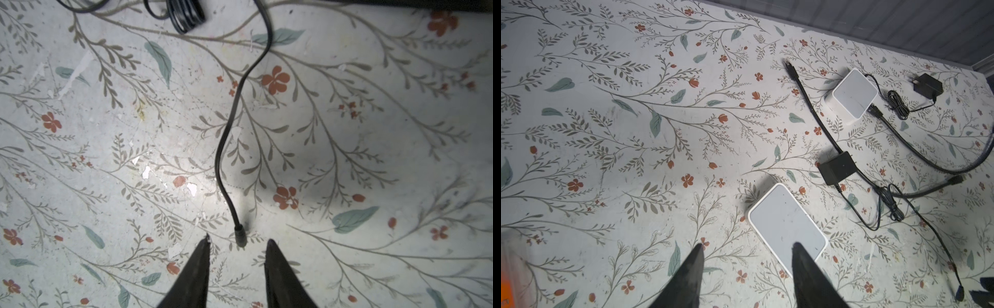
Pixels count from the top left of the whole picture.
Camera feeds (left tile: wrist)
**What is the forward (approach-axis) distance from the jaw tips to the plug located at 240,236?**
Approx. 0.026 m.

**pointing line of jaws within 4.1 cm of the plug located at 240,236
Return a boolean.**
True

